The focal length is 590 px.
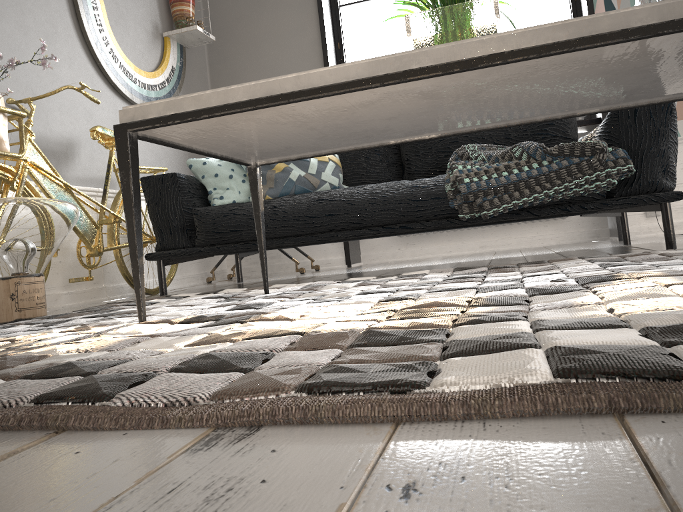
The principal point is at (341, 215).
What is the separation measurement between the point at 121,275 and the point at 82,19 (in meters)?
1.40

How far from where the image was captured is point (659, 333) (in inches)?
22.8

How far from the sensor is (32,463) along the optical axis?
456mm

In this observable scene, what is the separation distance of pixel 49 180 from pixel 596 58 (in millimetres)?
2262

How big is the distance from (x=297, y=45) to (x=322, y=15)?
29 centimetres

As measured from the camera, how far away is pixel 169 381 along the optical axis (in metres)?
0.61

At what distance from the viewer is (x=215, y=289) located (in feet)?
9.82

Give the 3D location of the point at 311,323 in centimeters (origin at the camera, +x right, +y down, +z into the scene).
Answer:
(-5, 18, 97)

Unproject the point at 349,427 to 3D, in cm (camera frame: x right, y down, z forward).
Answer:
(1, 16, 46)

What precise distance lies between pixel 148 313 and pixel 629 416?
1.40 m

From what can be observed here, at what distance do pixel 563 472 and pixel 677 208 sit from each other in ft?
12.7

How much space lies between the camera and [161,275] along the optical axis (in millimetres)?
2747

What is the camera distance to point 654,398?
0.41 meters

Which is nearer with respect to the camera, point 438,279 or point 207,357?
point 207,357

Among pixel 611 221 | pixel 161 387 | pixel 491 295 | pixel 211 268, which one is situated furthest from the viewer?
pixel 211 268

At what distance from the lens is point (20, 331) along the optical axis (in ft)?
4.94

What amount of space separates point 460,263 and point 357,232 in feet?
2.60

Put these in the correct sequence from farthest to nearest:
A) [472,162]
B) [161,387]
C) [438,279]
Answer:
[472,162]
[438,279]
[161,387]

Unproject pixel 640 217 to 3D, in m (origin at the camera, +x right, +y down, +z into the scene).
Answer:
(1.88, 0.01, 3.71)

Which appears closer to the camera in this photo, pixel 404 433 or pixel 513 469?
pixel 513 469

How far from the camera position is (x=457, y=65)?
1111 mm

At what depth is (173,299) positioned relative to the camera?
2.21 metres

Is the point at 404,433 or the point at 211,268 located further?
the point at 211,268
